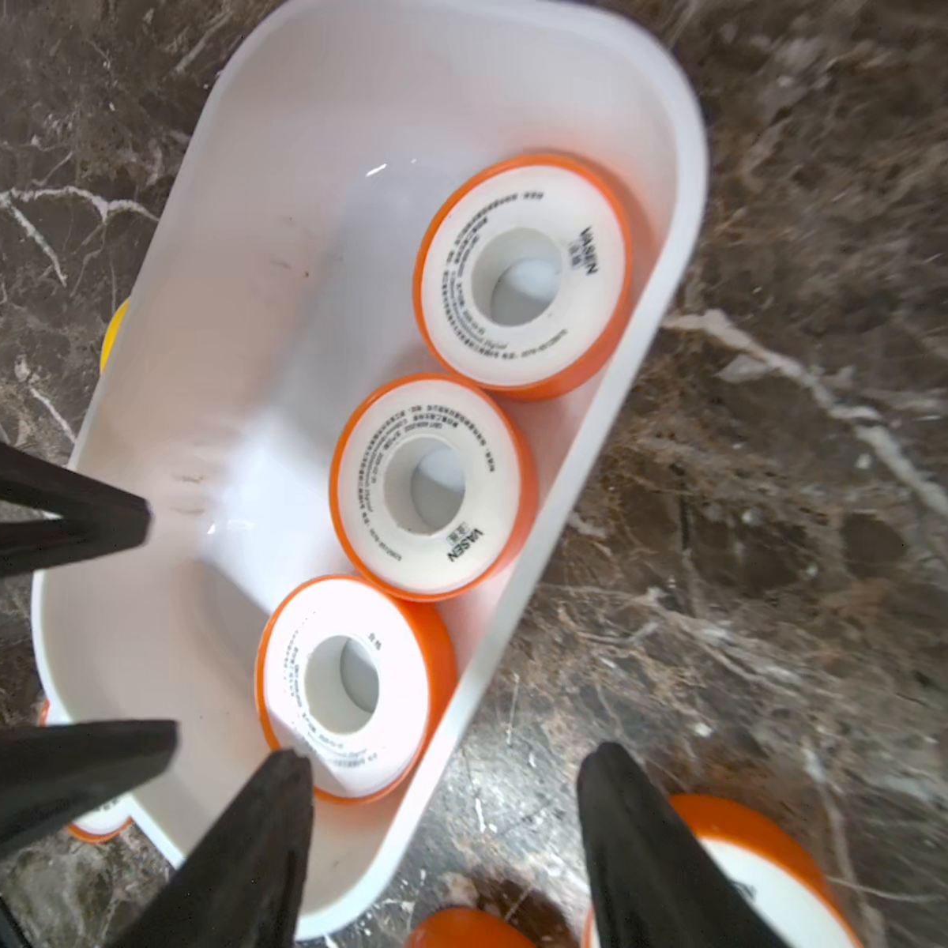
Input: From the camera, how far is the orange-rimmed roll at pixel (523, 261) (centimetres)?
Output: 18.9 centimetres
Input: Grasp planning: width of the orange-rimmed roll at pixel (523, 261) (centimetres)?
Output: 7.1 centimetres
